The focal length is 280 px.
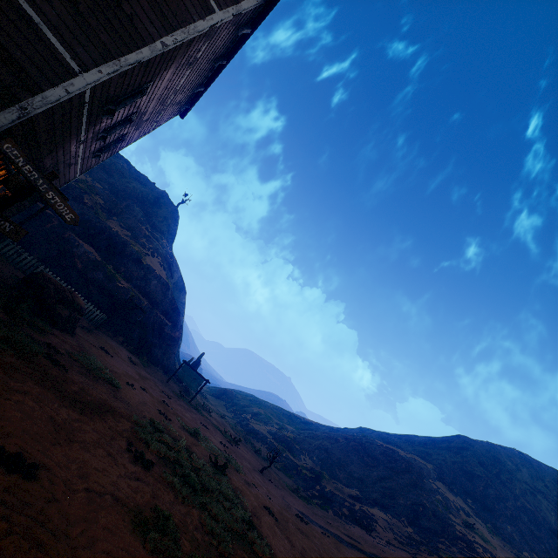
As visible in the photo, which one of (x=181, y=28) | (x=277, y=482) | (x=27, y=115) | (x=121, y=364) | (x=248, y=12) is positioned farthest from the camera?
(x=277, y=482)

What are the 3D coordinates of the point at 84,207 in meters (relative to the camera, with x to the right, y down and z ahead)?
(-18.21, -6.64, 26.08)

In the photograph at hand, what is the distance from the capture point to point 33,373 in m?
6.14

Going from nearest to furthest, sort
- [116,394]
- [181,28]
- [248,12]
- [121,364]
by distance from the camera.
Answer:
[181,28], [248,12], [116,394], [121,364]

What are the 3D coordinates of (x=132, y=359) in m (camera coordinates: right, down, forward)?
(-9.85, 5.44, 18.81)

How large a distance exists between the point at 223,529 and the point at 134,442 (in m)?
3.09

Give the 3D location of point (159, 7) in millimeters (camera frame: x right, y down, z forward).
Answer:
(-2729, -6228, 6398)

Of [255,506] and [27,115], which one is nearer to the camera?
[27,115]

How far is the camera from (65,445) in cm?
500

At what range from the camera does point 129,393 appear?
1093 centimetres

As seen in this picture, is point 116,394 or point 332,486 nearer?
point 116,394

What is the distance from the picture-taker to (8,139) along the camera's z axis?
16.1ft

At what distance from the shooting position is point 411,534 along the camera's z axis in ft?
71.9

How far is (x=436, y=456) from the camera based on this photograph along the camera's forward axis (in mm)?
40875

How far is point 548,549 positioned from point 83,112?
51.6 meters

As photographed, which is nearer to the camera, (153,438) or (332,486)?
(153,438)

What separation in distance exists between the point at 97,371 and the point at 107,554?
7.51 meters

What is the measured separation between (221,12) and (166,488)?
11.8 meters

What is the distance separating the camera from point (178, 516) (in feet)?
18.9

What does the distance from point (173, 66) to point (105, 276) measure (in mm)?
17989

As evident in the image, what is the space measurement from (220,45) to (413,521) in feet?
115

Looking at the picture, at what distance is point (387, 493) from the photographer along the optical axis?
28.3 metres

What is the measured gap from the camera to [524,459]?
43.2 m
